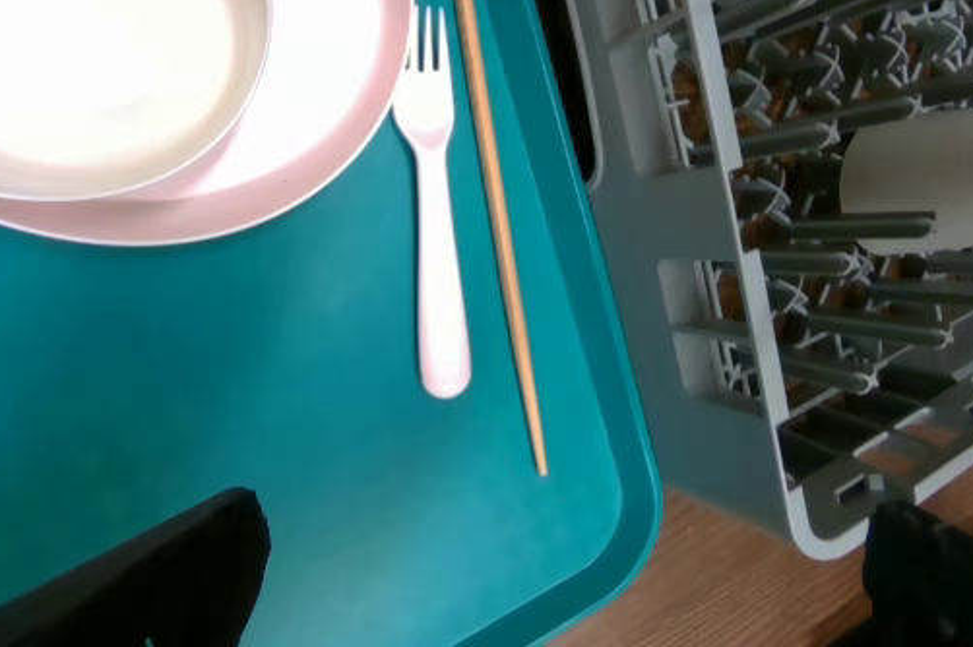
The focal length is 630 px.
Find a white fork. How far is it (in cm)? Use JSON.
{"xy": [425, 88], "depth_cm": 25.7}
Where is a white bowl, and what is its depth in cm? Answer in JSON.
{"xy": [107, 39], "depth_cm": 21.1}
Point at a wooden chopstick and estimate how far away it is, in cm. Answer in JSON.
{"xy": [491, 173], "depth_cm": 27.4}
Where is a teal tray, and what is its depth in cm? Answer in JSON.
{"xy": [175, 374], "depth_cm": 23.2}
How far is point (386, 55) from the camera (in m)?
0.242
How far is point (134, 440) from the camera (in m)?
0.229
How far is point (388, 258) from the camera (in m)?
0.262
